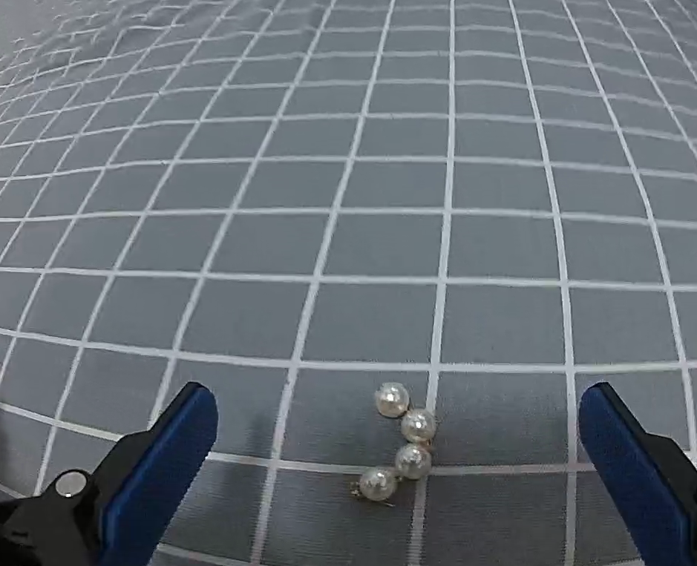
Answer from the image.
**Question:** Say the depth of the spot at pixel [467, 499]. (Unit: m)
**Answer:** 0.131 metres

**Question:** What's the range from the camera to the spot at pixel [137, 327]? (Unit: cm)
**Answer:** 17.9 centimetres

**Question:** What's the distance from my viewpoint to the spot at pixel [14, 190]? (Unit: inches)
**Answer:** 9.8 inches

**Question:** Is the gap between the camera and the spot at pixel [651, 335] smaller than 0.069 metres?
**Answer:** No

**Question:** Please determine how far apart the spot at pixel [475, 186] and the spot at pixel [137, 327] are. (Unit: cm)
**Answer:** 16.4 centimetres

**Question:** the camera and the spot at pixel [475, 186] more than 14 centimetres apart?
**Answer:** Yes

